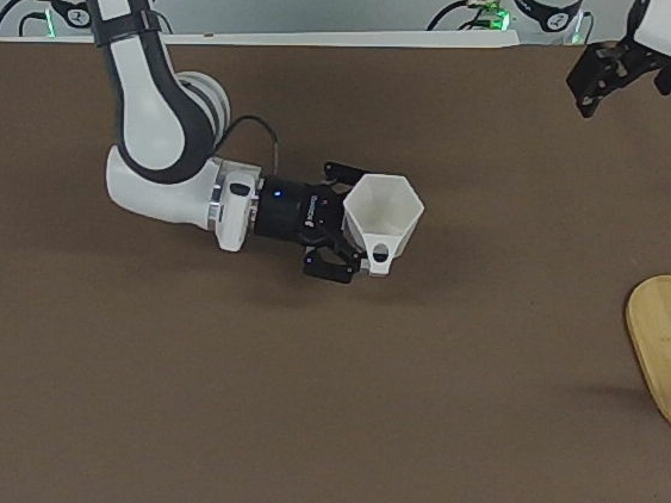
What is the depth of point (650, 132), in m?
1.13
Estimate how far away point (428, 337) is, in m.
0.94
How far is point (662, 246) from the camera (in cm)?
101.8
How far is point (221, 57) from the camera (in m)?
1.22
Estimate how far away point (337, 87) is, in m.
1.19
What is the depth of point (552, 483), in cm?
83.7
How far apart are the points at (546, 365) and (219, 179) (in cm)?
46.9
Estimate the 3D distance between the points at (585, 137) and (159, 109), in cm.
70.5
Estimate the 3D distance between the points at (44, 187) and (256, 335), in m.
0.39
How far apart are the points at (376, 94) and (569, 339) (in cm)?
47.6
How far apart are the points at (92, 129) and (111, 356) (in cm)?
38.0
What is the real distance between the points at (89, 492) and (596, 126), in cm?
87.8
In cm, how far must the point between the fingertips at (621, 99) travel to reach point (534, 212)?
30.7
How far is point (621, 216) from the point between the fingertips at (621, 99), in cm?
32.9
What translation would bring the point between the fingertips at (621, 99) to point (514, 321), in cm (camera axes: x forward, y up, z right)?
18.3, -26.7, -6.1
